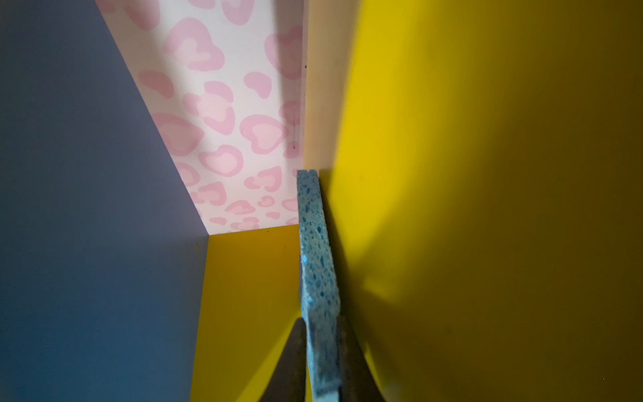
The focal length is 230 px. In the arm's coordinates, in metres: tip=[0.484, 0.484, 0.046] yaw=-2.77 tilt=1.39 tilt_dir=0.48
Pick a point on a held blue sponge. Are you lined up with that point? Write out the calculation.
Held blue sponge: at (318, 260)
Spot straight below the gripper: (360, 322)
Gap right in the image ≈ -0.020 m
Gap up in the image ≈ 0.017 m
Image right, in the arm's axes = (cos(yaw), sin(yaw)) = (cos(-2.77), sin(-2.77)) = (-0.932, -0.363)
Image up, in the arm's axes = (-sin(yaw), cos(yaw)) = (0.363, -0.932)
Move = gap right * image right + gap up * image up = -0.020 * (-0.932, -0.363) + 0.017 * (0.363, -0.932) = (0.025, -0.009) m
Goal = tip + move = (0.484, 0.484) + (0.025, -0.009) = (0.509, 0.475) m
Length of the move = sqrt(0.025^2 + (-0.009)^2) = 0.027 m
Lined up (within 0.02 m)? 0.027 >= 0.02, so no
